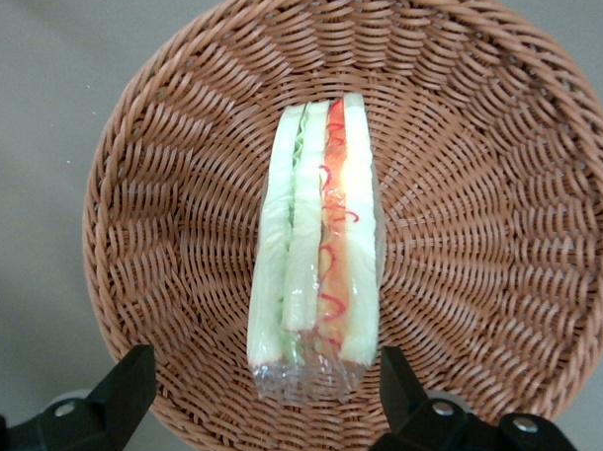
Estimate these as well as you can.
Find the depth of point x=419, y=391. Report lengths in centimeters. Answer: 11.5 centimeters
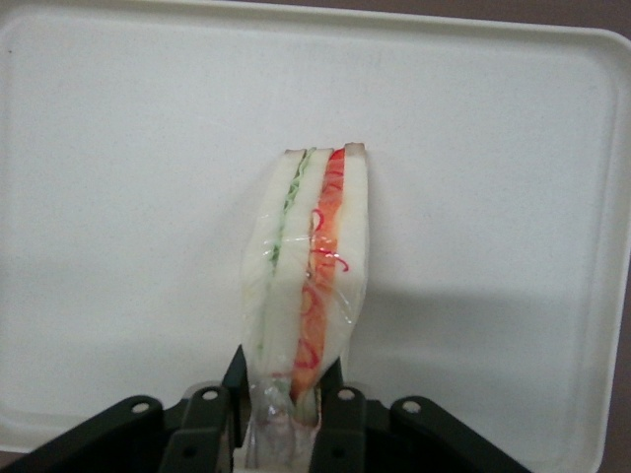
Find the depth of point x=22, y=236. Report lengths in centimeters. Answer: 22.8 centimeters
